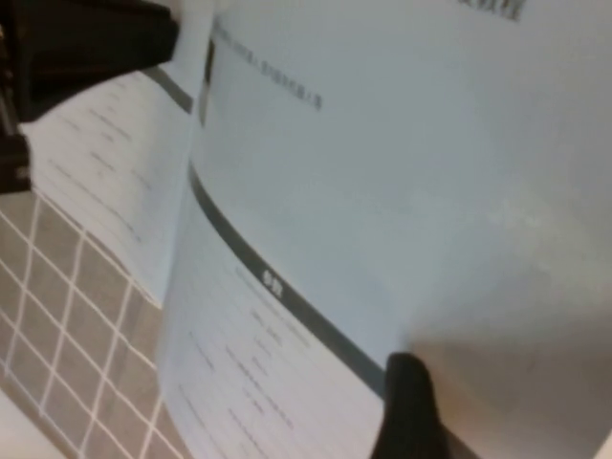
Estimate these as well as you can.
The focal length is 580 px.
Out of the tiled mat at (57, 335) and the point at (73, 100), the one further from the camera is the tiled mat at (57, 335).
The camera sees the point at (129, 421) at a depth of 14 inches.
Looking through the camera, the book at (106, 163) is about 12 inches away.
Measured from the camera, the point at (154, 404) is 14 inches away.
